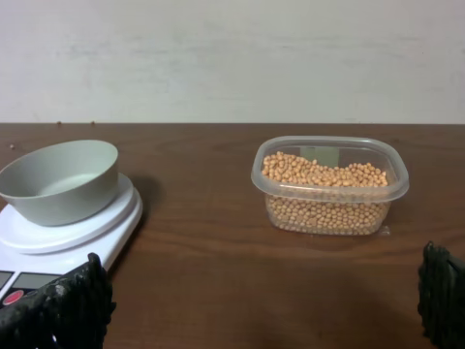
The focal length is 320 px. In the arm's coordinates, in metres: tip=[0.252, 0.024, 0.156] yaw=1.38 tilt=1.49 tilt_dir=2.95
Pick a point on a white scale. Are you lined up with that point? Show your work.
White scale: pixel (25, 253)
Spot straight below the gripper: below the image
Offset right in the image ~ -0.233 m
Offset up in the image ~ 0.162 m
Image right, in the arm's axes = (cos(yaw), sin(yaw)) = (cos(1.38), sin(1.38)) = (0.190, 0.982)
Image up, in the arm's axes = (-sin(yaw), cos(yaw)) = (-0.982, 0.190)
Move = offset right * image right + offset up * image up = -0.233 * (0.190, 0.982) + 0.162 * (-0.982, 0.190) = (-0.203, -0.198) m
New position = tip + move = (0.252, 0.024) + (-0.203, -0.198) = (0.049, -0.174) m
Distance to move = sqrt((-0.203)**2 + (-0.198)**2) = 0.284 m
Lined up (within 0.02 m)? 0.284 >= 0.02, so no
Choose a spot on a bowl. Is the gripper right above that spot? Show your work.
Bowl: pixel (56, 183)
Spot straight below the gripper: below the image
Offset right in the image ~ -0.247 m
Offset up in the image ~ 0.255 m
Image right, in the arm's axes = (cos(yaw), sin(yaw)) = (cos(1.38), sin(1.38)) = (0.190, 0.982)
Image up, in the arm's axes = (-sin(yaw), cos(yaw)) = (-0.982, 0.190)
Move = offset right * image right + offset up * image up = -0.247 * (0.190, 0.982) + 0.255 * (-0.982, 0.190) = (-0.297, -0.194) m
New position = tip + move = (0.252, 0.024) + (-0.297, -0.194) = (-0.045, -0.170) m
Distance to move = sqrt((-0.297)**2 + (-0.194)**2) = 0.355 m
Lined up (within 0.02 m)? 0.355 >= 0.02, so no
